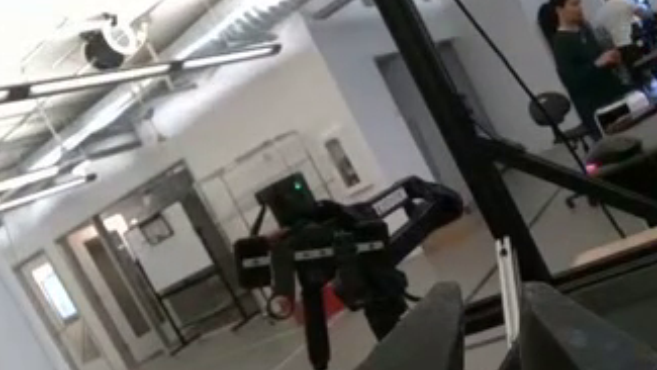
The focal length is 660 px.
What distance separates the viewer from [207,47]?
5409mm

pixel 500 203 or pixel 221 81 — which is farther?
pixel 221 81

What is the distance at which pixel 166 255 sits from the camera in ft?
18.47

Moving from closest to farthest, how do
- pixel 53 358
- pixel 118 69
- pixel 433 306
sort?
pixel 433 306, pixel 53 358, pixel 118 69

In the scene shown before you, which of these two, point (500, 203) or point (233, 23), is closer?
point (500, 203)

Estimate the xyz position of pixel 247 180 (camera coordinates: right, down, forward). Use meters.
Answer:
(-0.632, -0.030, 5.527)

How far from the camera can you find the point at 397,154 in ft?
17.93

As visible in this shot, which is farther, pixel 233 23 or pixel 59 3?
pixel 233 23

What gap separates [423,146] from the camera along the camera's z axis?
18.352 feet

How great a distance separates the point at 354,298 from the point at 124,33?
13.936 ft

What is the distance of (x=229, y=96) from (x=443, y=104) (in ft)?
16.06

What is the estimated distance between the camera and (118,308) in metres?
5.63

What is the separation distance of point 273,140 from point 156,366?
2094 mm

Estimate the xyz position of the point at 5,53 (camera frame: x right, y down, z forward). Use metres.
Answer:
(-2.082, -0.858, 4.680)

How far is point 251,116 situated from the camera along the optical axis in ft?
18.11

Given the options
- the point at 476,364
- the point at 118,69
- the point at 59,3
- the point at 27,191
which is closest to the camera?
the point at 476,364

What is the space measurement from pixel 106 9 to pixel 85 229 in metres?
1.91

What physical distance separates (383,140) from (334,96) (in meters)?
0.53

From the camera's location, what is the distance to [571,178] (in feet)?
2.45

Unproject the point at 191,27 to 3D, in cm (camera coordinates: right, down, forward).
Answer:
(-101.3, -119.4, 521.6)

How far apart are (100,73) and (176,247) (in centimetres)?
152.9

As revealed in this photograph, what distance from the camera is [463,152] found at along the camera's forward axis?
2.585ft

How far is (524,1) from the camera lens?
5.19 metres
